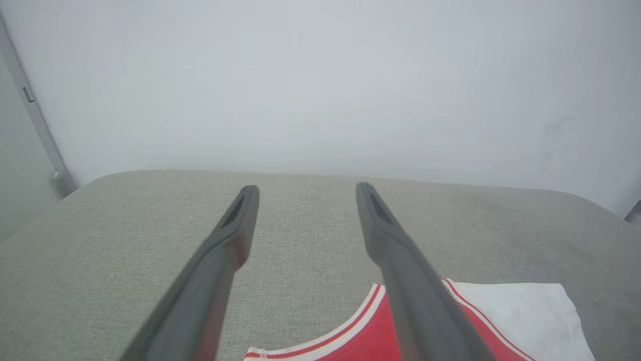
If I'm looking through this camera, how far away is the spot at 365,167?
Roughly 69.7 cm.

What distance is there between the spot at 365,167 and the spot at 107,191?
Roughly 57.6 cm.

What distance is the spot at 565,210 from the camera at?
Roughly 46.6 cm.

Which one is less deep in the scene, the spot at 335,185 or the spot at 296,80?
The spot at 335,185.

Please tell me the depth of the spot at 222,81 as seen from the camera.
Roughly 57.7 cm.

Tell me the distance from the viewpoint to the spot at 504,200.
Roughly 47.1 cm.

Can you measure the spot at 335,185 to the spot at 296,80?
Roughly 27.9 cm.

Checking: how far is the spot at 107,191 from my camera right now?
Roughly 41.3 cm.

